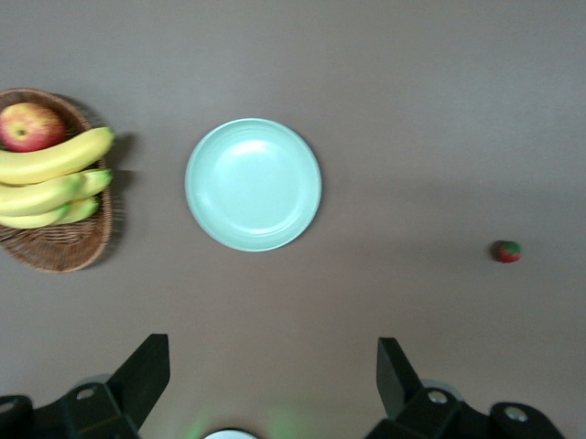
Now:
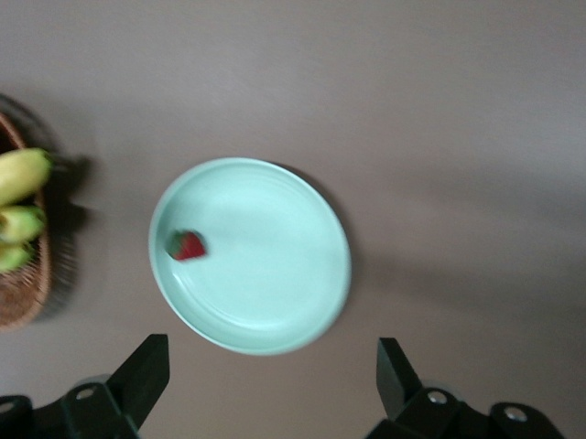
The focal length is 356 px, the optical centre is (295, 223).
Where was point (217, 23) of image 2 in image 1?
[219, 36]
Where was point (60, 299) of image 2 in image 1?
[113, 245]
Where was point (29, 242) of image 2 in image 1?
[97, 196]
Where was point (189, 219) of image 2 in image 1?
[210, 166]
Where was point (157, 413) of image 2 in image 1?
[194, 322]
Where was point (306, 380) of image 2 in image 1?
[301, 270]
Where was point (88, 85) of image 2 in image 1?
[130, 83]
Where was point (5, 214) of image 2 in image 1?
[85, 174]
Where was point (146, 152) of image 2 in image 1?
[176, 125]
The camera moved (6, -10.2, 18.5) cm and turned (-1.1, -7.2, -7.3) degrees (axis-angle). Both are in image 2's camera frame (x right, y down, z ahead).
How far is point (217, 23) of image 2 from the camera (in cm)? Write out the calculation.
Same point in image 1: (219, 36)
Lens distortion: small
With the camera's turn undone = (219, 36) rotated by (1.1, 7.2, 7.3) degrees = (289, 25)
Disparity in x = 289 - 217 = 72 px
Pixels from centre = 289 - 295 = -6 px
Depth = (focal length × move right - pixels from centre × move ahead) / disparity = (356 × 6 - (-6) × 18.5) / 72 = (2136 - (-111)) / 72 = 2247 / 72 = 31.2 cm
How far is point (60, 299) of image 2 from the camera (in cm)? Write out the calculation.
Same point in image 1: (113, 245)
Lens distortion: small
With the camera's turn undone = (113, 245) rotated by (1.1, 7.2, 7.3) degrees = (165, 218)
Disparity in x = 165 - 60 = 105 px
Pixels from centre = 165 - 295 = -130 px
Depth = (focal length × move right - pixels from centre × move ahead) / disparity = (356 × 6 - (-130) × 18.5) / 105 = (2136 - (-2405)) / 105 = 4541 / 105 = 43.2 cm
